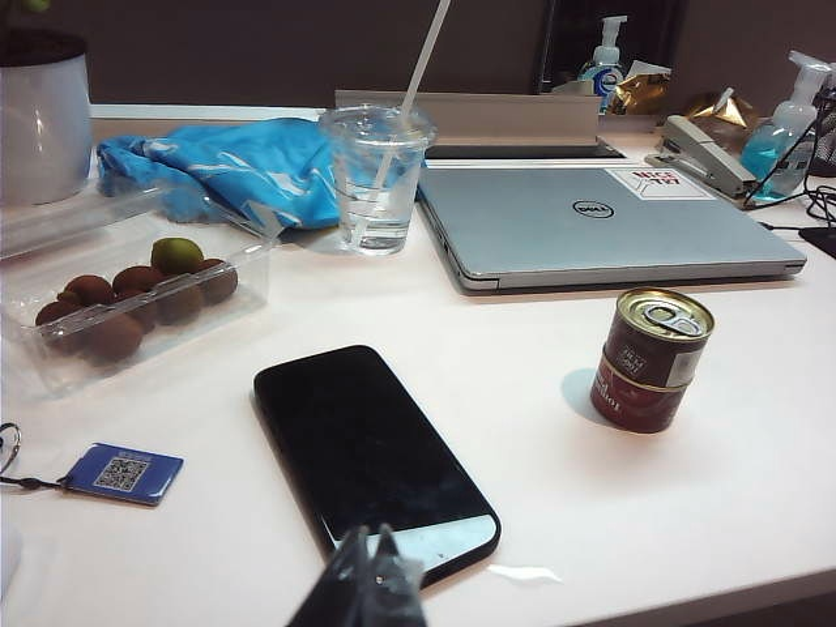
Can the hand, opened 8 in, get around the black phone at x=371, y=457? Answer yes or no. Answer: Yes.
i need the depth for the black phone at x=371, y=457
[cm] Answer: About 32 cm.
